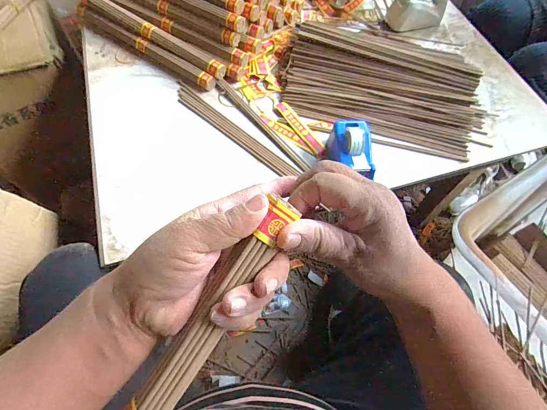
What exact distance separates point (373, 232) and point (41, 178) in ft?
2.884

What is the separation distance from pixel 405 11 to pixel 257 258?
0.668m

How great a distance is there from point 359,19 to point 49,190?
84.8cm

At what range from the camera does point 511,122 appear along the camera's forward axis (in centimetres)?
56.9

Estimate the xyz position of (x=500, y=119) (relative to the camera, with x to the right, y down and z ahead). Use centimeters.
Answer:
(40.3, -15.2, 57.0)

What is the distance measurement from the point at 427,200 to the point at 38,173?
1.008 meters

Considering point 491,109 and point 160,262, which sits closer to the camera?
point 160,262

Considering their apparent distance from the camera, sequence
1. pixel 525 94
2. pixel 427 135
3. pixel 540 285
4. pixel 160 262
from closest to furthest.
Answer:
1. pixel 160 262
2. pixel 427 135
3. pixel 525 94
4. pixel 540 285

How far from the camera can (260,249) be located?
195 millimetres

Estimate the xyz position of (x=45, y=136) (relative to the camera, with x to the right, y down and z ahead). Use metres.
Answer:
(-0.526, -0.159, 0.743)

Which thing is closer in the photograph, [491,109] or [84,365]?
[84,365]

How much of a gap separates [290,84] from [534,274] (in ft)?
2.318

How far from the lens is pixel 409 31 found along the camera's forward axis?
0.671 m

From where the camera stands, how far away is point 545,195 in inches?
30.88

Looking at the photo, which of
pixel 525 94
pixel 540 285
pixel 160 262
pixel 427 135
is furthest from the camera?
pixel 540 285

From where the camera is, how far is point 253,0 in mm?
558

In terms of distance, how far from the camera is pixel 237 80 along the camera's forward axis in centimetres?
56.6

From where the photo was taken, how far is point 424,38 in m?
0.668

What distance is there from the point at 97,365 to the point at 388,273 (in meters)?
0.188

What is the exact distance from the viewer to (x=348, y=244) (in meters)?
0.203

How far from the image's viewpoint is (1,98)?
636 mm

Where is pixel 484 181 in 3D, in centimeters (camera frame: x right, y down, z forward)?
(60.3, -6.7, 92.3)

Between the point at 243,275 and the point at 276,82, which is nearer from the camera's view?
the point at 243,275
